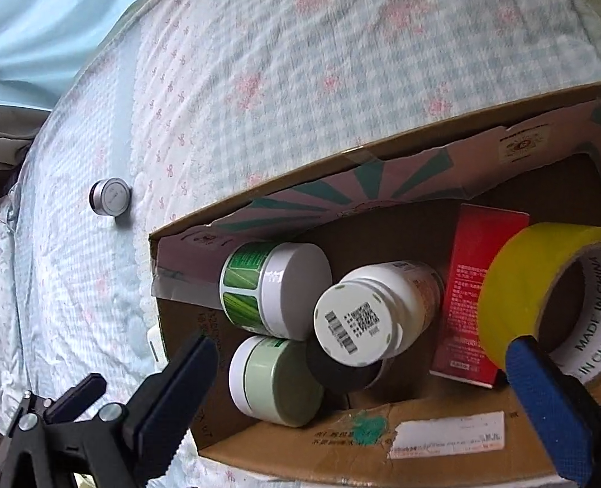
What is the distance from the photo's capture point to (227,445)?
8.88 inches

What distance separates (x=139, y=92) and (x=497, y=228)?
521 millimetres

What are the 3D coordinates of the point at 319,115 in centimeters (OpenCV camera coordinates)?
(1.4, -11.0, 28.1)

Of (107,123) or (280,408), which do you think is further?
(107,123)

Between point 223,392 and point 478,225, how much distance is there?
22.5 centimetres

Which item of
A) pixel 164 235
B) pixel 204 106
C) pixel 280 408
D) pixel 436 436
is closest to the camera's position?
pixel 436 436

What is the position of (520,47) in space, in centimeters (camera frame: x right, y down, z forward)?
(15.9, -15.1, 18.7)

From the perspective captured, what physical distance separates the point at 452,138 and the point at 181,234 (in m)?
0.191

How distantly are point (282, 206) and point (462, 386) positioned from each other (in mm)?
170

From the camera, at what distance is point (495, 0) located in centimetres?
19.1

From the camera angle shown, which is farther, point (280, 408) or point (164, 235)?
point (164, 235)

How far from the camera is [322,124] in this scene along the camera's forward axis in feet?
0.915

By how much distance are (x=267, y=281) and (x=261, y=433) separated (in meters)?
0.128

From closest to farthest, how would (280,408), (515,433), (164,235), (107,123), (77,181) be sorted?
1. (515,433)
2. (280,408)
3. (164,235)
4. (107,123)
5. (77,181)

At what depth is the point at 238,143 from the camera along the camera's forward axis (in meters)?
0.330

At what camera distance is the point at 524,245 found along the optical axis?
5.57 inches

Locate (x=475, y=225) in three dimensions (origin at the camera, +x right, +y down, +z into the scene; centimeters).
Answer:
(9.6, -1.0, 17.2)

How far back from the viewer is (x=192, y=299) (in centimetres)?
26.0

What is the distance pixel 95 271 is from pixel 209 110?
13.61 inches

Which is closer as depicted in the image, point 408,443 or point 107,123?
point 408,443

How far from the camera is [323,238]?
0.886 ft

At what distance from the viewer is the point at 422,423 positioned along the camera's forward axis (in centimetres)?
17.9

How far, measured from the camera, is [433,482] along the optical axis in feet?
0.420
